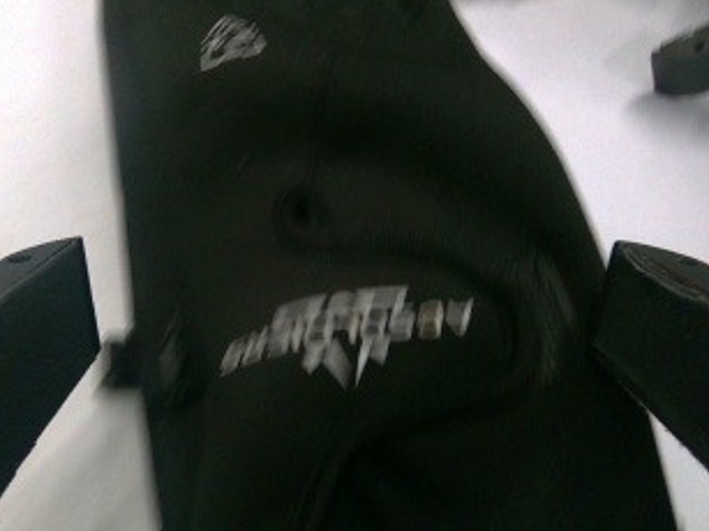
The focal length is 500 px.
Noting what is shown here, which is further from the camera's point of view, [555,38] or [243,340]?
[555,38]

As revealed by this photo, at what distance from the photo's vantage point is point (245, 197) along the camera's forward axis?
0.117 meters

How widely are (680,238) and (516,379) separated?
10.3cm

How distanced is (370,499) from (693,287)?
0.059 m

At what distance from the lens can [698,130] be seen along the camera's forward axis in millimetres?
183

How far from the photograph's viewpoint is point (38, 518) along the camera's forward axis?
0.103m

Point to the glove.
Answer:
(342, 165)

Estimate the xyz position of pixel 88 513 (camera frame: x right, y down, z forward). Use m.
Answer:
(-0.058, 0.055, 0.105)

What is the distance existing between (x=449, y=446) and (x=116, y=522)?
0.245 ft

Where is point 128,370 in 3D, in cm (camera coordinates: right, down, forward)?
(-5.2, 2.4, 11.0)

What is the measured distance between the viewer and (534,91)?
17.7 cm

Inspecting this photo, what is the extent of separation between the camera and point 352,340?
90 mm

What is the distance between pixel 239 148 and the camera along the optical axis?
4.93 inches

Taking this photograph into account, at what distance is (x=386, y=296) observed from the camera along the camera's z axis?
9.5 centimetres

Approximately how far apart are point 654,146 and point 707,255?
4.0 centimetres

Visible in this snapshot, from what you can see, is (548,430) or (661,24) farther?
(661,24)

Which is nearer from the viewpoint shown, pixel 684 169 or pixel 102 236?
pixel 102 236

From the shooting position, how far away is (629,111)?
7.11 inches
